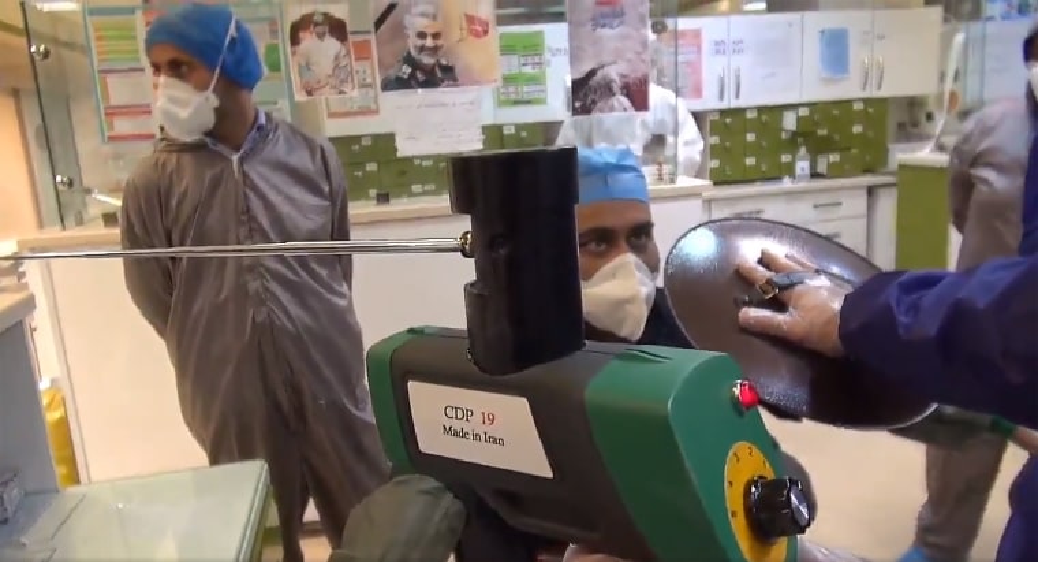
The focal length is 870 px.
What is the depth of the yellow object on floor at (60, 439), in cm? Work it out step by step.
Edge pixels: (49, 378), (69, 486)
Actual size ≈ 27.1 cm
Size in the image = sqrt((69 - 49)^2 + (486 - 378)^2) = 110 px
Depth = focal length * actual size / size in the image = 870 * 27.1 / 110 = 214.3 cm
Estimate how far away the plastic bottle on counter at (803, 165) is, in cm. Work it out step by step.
Edge pixels: (802, 144), (802, 182)
Actual size ≈ 17.3 cm
Size in the image = 182 - 144 = 38 px
Depth = focal length * actual size / size in the image = 870 * 17.3 / 38 = 396.1 cm
